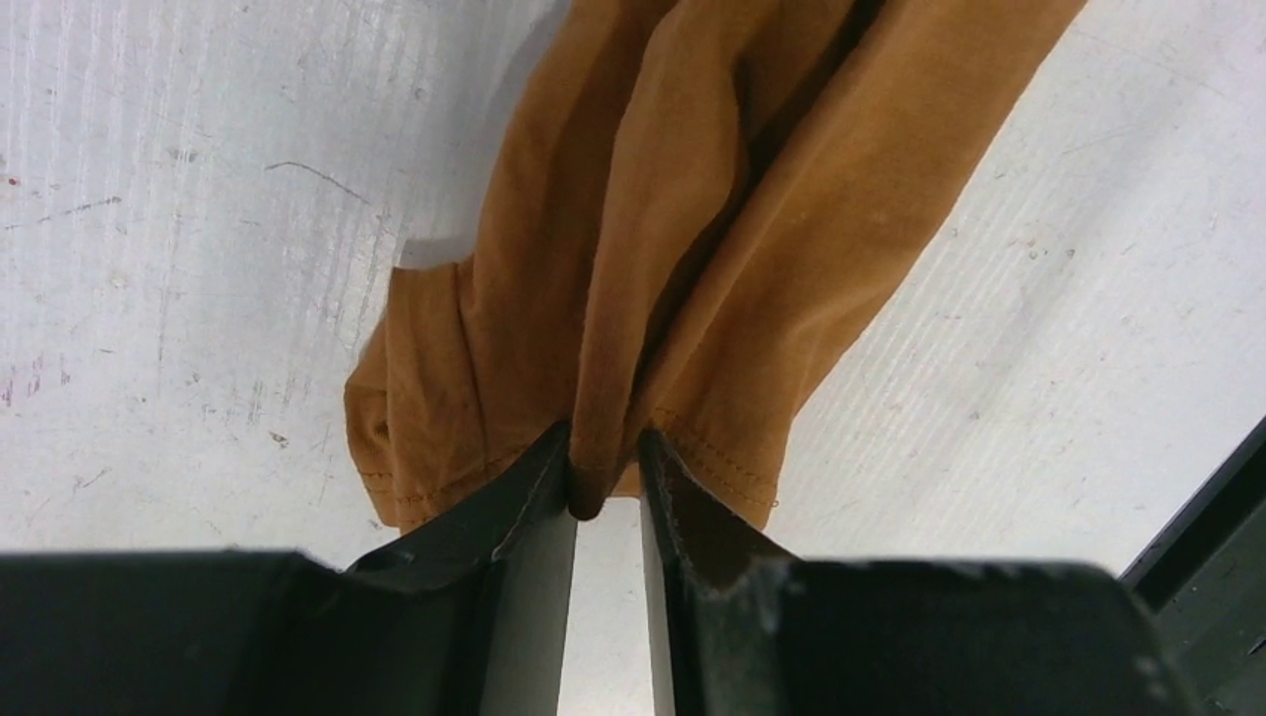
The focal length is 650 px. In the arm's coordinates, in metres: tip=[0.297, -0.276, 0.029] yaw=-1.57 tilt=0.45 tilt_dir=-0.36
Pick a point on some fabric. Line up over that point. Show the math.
Fabric: pixel (750, 137)
Spot straight below the gripper: (607, 439)
Offset right in the image ≈ 0.031 m
Offset up in the image ≈ 0.065 m
Image right, in the arm's axes = (cos(yaw), sin(yaw)) = (cos(-1.57), sin(-1.57)) = (0.001, -1.000)
Image up, in the arm's axes = (-sin(yaw), cos(yaw)) = (1.000, 0.001)
Move = offset right × image right + offset up × image up = 0.031 × (0.001, -1.000) + 0.065 × (1.000, 0.001) = (0.065, -0.031) m
Target = tip + move = (0.297, -0.276) + (0.065, -0.031) = (0.362, -0.307) m
Distance to move = √(0.065² + (-0.031)²) = 0.072 m
Lined up to begin with (within 0.02 m)? 0.072 ≥ 0.02, so no
